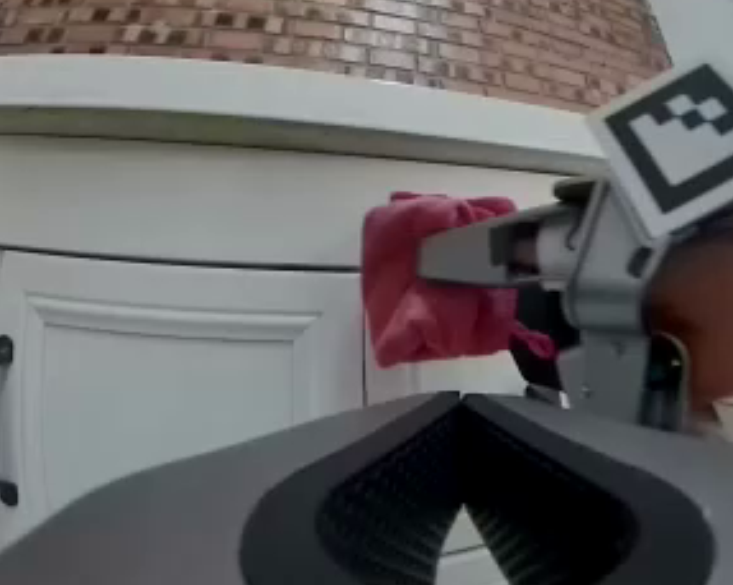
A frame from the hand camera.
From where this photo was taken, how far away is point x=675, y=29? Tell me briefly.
The distance from the camera to point x=675, y=29 is 36 inches.

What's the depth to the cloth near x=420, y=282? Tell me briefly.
In this image, the depth of the cloth near x=420, y=282 is roughly 9 inches.

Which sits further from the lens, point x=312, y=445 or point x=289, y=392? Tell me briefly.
Out of point x=289, y=392 and point x=312, y=445, the one further from the camera is point x=289, y=392.

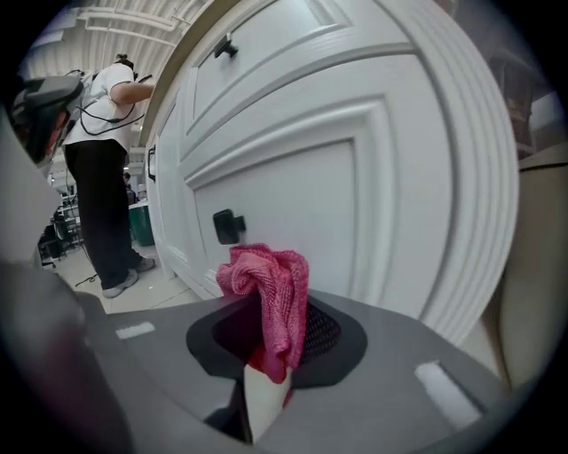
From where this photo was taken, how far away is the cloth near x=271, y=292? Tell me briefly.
The distance from the camera to the cloth near x=271, y=292 is 3 inches.

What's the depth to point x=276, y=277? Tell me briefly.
In this image, the depth of point x=276, y=277 is roughly 3 inches.

